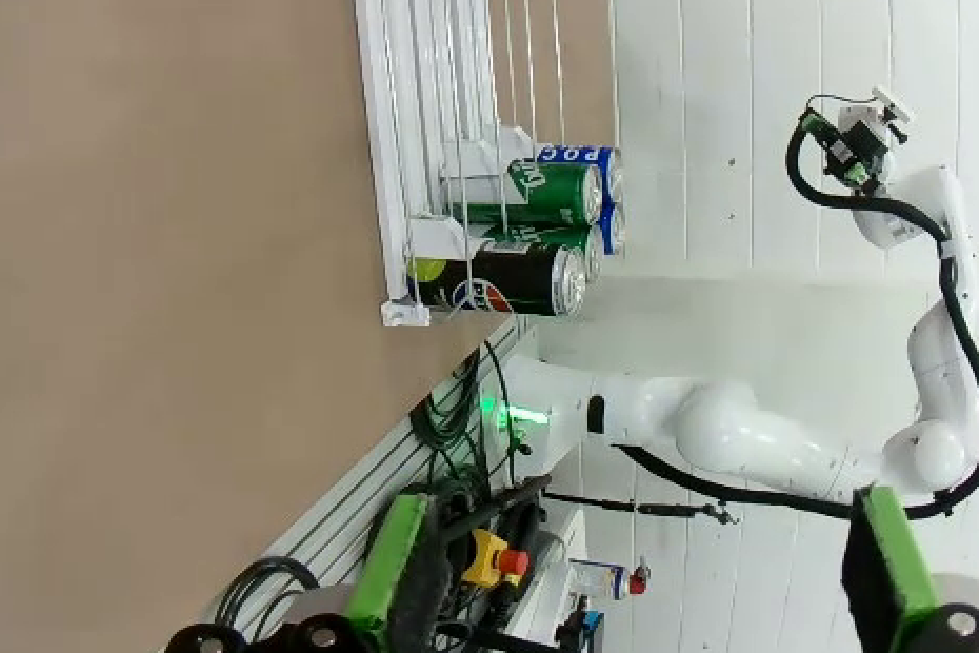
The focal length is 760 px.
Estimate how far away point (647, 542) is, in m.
2.416
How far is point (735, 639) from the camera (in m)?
2.420
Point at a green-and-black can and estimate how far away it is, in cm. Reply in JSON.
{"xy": [546, 194], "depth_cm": 62.3}
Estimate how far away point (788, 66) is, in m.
1.901
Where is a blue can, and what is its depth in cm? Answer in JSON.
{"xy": [603, 154], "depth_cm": 67.8}
